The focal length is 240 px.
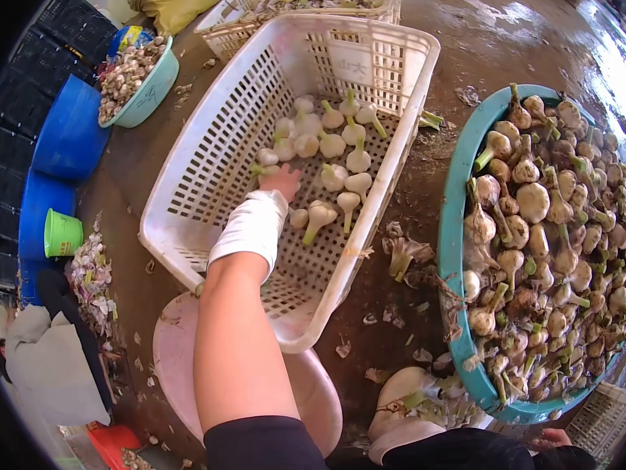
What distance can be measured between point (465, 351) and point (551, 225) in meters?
0.28

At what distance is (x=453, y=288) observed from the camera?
0.29 m

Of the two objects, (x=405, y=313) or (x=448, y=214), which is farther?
(x=405, y=313)

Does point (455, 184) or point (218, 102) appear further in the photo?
point (218, 102)

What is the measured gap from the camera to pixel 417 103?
0.25 m

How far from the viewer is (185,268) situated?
12.75 inches

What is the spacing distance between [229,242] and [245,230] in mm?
23

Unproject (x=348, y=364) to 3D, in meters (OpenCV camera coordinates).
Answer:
(0.078, 0.307, 0.508)

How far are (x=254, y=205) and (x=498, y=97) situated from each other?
19.04 inches

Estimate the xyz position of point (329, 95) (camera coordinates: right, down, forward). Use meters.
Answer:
(0.040, -0.380, 0.578)

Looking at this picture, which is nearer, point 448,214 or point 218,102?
point 448,214

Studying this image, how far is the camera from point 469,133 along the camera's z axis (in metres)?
0.30

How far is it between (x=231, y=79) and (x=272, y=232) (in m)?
0.31

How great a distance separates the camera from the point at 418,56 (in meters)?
0.32

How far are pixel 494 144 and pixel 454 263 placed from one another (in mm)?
225

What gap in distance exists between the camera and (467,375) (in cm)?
26.5

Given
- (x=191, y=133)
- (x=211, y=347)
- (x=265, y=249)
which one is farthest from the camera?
(x=191, y=133)

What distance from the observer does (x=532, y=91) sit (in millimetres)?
276

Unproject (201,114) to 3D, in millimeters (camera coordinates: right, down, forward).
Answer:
(-204, -210, 356)

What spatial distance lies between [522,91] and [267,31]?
547mm

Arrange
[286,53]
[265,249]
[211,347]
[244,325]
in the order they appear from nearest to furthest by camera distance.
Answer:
[211,347] → [244,325] → [265,249] → [286,53]

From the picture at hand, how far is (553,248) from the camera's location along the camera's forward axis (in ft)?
0.88

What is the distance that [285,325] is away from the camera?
0.31 meters
